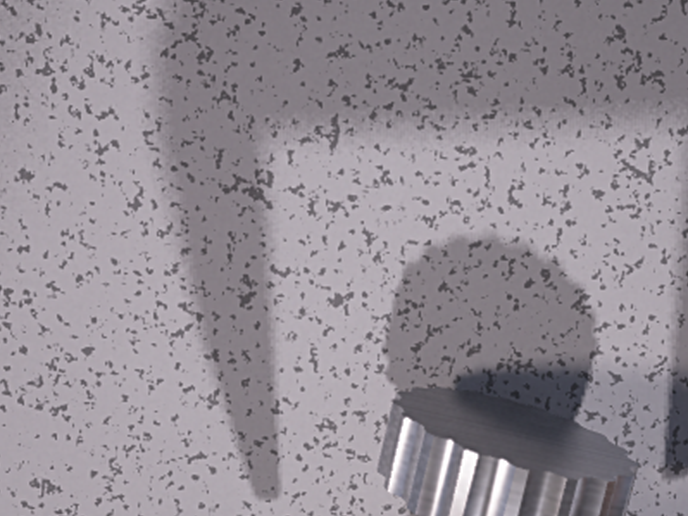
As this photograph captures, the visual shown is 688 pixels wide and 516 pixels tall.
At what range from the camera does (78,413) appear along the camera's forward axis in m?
0.12

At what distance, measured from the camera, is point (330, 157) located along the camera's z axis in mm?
112

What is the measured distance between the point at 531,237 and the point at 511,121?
0.070 feet

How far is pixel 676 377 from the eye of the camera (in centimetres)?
10.9

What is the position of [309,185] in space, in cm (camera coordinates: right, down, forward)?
(-0.6, -1.3, 11.3)

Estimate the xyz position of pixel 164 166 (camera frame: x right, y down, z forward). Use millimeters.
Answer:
(-32, -16, 115)

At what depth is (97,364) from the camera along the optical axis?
117mm

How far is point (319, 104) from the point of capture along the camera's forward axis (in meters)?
0.11

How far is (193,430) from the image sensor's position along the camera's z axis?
0.381 feet

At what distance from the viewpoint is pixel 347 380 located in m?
0.11

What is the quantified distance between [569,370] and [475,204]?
3.6 centimetres

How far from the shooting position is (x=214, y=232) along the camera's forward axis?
115 millimetres

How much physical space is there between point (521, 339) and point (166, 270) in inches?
2.63

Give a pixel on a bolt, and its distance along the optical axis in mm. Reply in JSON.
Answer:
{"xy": [500, 501], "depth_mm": 75}
